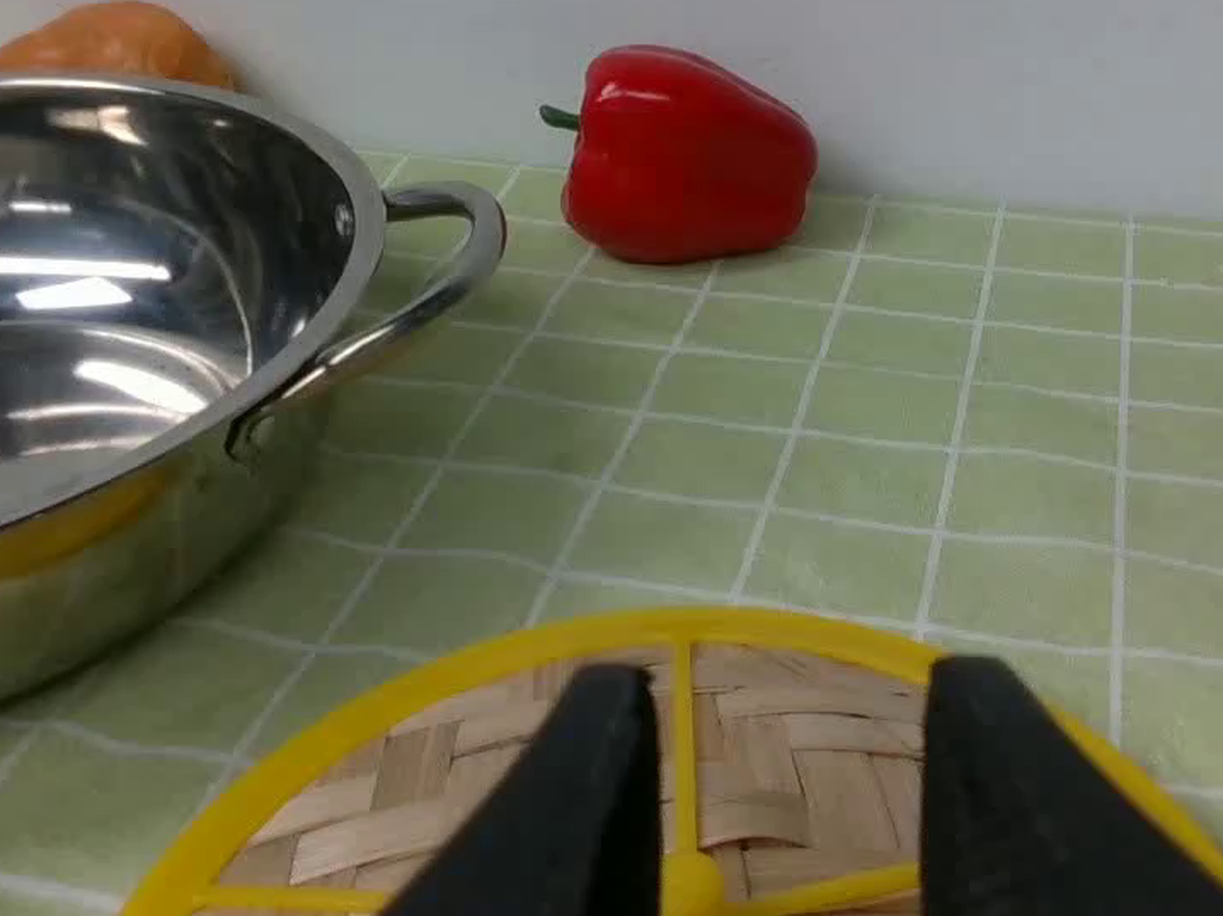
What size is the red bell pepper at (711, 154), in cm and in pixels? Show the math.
Real size ~ 8.3 cm
Endpoints: (573, 154), (815, 154)
Apparent size = 815 - 573 = 242 px
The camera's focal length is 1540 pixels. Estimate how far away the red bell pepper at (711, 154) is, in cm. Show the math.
Distance = focal length * real size / apparent size = 1540 * 8.3 / 242 = 52.8 cm
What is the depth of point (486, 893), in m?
0.082
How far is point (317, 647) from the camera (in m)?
0.380
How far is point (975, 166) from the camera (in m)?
0.567
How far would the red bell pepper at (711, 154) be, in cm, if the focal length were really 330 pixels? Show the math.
Distance = focal length * real size / apparent size = 330 * 8.3 / 242 = 11.3 cm
